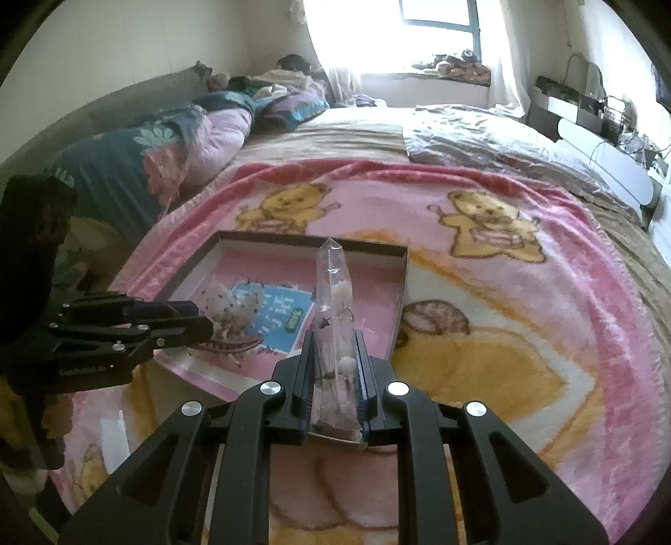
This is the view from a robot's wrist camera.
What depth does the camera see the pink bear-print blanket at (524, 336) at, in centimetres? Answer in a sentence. The distance from the camera to the pink bear-print blanket at (524, 336) is 22.0 centimetres.
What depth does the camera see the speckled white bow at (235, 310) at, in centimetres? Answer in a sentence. The distance from the camera to the speckled white bow at (235, 310) is 26.8 centimetres.
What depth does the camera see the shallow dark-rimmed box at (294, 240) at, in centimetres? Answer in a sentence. The distance from the camera to the shallow dark-rimmed box at (294, 240) is 35.2 centimetres.
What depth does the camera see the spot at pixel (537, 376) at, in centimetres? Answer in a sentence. The distance from the camera to the spot at pixel (537, 376) is 18.4 centimetres.
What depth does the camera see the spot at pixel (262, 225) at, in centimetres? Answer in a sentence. The distance from the camera to the spot at pixel (262, 225) is 44.3 centimetres.
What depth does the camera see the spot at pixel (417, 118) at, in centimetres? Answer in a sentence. The distance from the camera to the spot at pixel (417, 118) is 98.5 centimetres.
